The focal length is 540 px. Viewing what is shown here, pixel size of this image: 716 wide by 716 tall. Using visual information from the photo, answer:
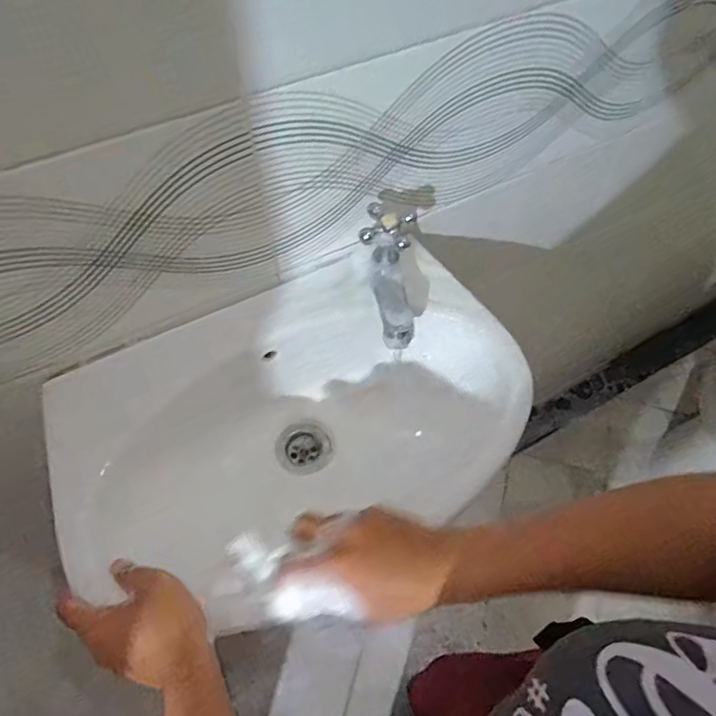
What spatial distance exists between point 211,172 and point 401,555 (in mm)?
342

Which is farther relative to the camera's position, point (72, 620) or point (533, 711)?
point (72, 620)

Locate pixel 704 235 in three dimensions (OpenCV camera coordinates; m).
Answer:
(1.099, -0.389, 1.683)

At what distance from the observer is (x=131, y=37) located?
0.616 m

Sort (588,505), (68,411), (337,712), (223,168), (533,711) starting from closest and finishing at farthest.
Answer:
(533,711) → (588,505) → (223,168) → (68,411) → (337,712)

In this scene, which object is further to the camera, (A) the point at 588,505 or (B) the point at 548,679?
(A) the point at 588,505

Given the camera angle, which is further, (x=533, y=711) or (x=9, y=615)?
(x=9, y=615)

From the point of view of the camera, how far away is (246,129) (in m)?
0.421

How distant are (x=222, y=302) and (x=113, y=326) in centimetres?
10.8

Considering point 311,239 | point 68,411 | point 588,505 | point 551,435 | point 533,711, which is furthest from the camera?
point 551,435

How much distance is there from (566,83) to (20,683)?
0.867 metres

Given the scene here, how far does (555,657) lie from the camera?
26.6cm

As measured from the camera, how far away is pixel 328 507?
0.613 m

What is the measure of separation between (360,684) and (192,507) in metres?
0.827

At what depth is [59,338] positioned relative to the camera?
0.510m

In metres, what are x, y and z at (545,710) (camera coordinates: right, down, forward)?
(0.084, 0.158, 0.242)

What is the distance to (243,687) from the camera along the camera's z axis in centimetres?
110.8

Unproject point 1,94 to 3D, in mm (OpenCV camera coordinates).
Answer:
(-366, -271, 554)

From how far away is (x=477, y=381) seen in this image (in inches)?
22.00

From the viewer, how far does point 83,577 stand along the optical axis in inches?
17.40

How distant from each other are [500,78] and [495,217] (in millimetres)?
395

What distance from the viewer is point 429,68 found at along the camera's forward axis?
0.464 meters

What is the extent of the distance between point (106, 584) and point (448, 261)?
1313mm
